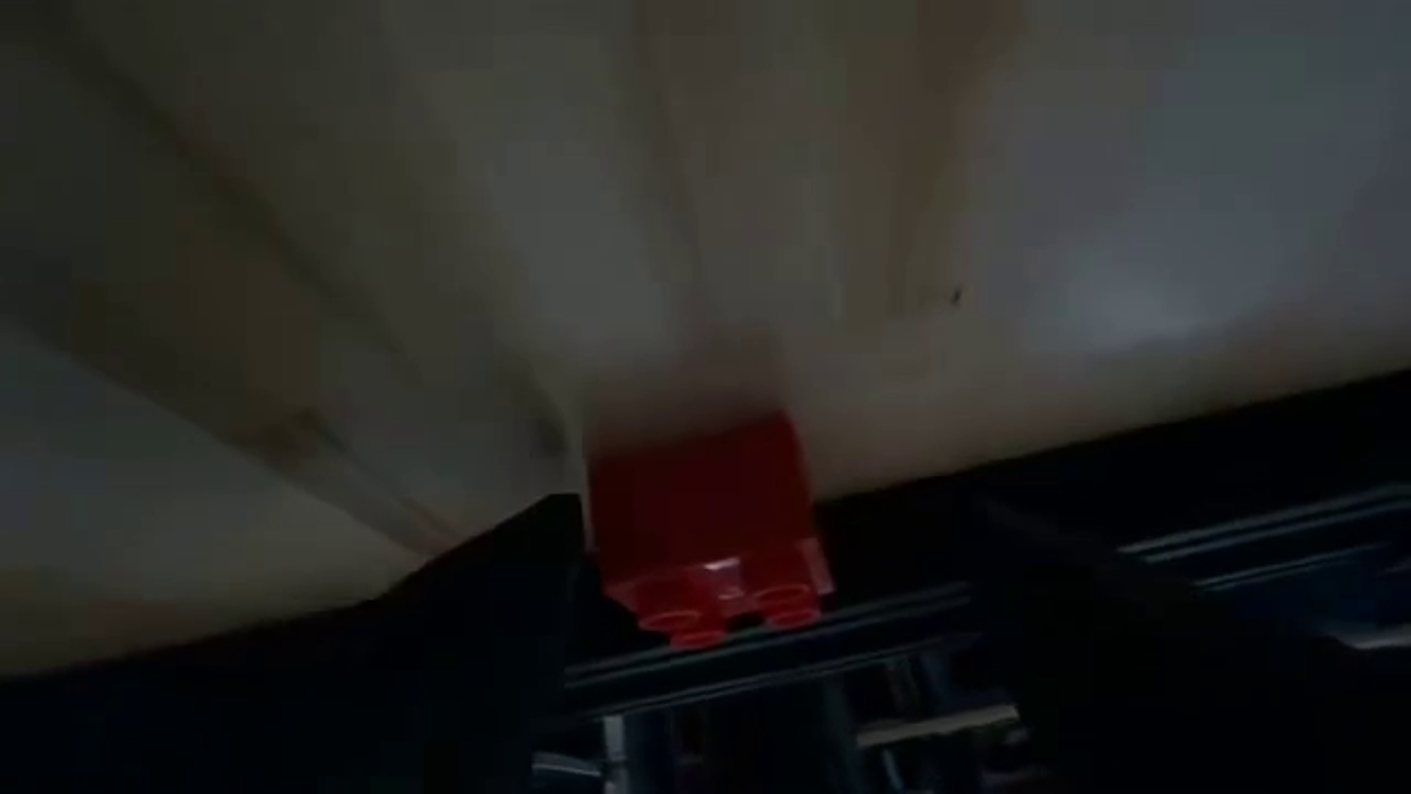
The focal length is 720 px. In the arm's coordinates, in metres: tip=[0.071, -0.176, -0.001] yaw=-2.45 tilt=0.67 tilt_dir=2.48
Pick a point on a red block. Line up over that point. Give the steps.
Red block: at (702, 506)
Going straight down, the gripper lands at: (781, 523)
Error right in the image ≈ -0.012 m
Error up in the image ≈ 0.007 m
Image right, in the arm's axes = (cos(yaw), sin(yaw)) = (cos(-2.45), sin(-2.45)) = (-0.770, -0.638)
Image up, in the arm's axes = (-sin(yaw), cos(yaw)) = (0.638, -0.770)
Move = error right · image right + error up · image up = -0.012 · (-0.770, -0.638) + 0.007 · (0.638, -0.770) = (0.014, 0.002) m
Goal = tip + move = (0.071, -0.176) + (0.014, 0.002) = (0.085, -0.174) m
Distance to move = √(0.014² + 0.002²) = 0.014 m
Lined up before the move (within 0.02 m)? 0.014 < 0.02, so yes
